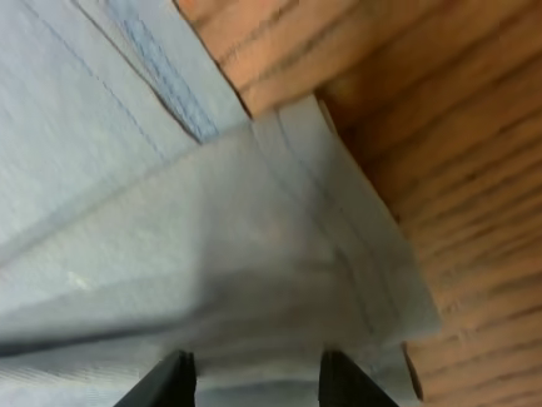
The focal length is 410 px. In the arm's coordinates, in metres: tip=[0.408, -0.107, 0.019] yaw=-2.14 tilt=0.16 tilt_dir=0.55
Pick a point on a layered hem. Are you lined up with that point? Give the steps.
Layered hem: pixel (284, 251)
Spot straight below the gripper: (268, 312)
Gap right in the picture ~ 0.005 m
Gap up in the picture ~ 0.021 m
Picture right, in the arm's axes = (cos(yaw), sin(yaw)) = (cos(-2.14), sin(-2.14)) = (-0.539, -0.842)
Picture up, in the arm's axes = (-sin(yaw), cos(yaw)) = (0.842, -0.539)
Move = gap right * picture right + gap up * picture up = 0.005 * (-0.539, -0.842) + 0.021 * (0.842, -0.539) = (0.015, -0.016) m
New position = tip + move = (0.408, -0.107) + (0.015, -0.016) = (0.423, -0.123) m
Distance to move = sqrt(0.015**2 + (-0.016)**2) = 0.022 m
Lined up (within 0.02 m)? 0.022 >= 0.02, so no
